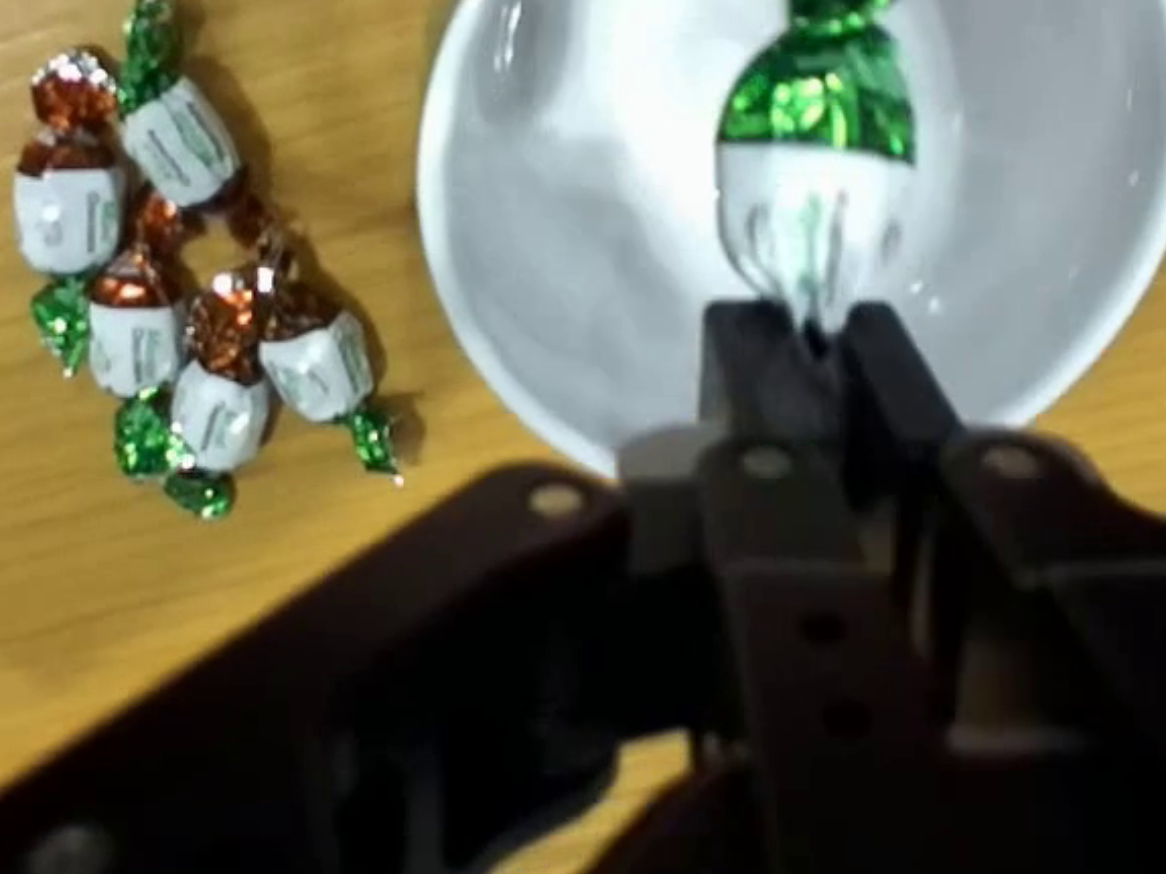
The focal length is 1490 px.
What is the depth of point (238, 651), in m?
0.10
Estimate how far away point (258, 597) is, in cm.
34.4
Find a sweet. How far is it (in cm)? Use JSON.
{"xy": [822, 122], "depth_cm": 17.5}
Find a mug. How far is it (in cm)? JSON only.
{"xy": [558, 175], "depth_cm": 27.1}
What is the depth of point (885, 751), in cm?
8.6
